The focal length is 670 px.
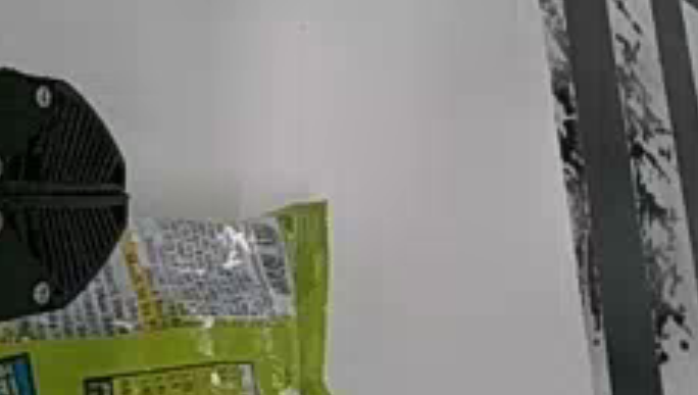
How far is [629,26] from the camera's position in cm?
262.8

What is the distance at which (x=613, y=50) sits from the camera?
2.482 metres

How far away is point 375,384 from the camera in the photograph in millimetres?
382

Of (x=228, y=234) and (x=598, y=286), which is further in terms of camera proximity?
(x=598, y=286)

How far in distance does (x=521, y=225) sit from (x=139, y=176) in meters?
0.309

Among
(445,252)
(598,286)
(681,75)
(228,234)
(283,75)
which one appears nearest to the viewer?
(228,234)

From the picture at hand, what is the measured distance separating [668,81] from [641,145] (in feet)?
1.634

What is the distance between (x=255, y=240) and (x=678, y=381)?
2.344m

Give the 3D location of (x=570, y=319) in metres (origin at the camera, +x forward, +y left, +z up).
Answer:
(0.531, -0.175, -0.097)

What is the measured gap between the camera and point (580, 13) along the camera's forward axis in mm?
2364

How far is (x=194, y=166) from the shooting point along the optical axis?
336mm

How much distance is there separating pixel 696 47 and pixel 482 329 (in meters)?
3.134

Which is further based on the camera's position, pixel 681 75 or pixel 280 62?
pixel 681 75

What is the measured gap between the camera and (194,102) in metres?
0.345

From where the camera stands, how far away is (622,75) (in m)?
2.488

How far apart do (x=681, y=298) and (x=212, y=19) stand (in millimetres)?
2453

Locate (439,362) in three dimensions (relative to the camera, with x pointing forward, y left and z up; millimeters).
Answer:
(421, -56, -104)

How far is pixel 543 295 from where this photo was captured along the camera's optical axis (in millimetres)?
514

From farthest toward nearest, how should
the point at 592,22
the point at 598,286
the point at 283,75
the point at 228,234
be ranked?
the point at 592,22
the point at 598,286
the point at 283,75
the point at 228,234

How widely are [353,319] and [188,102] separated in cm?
15.2

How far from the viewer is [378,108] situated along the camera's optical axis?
437 millimetres

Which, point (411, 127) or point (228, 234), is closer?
point (228, 234)

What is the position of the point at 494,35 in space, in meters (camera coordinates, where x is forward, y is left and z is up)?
(0.550, -0.120, 0.134)
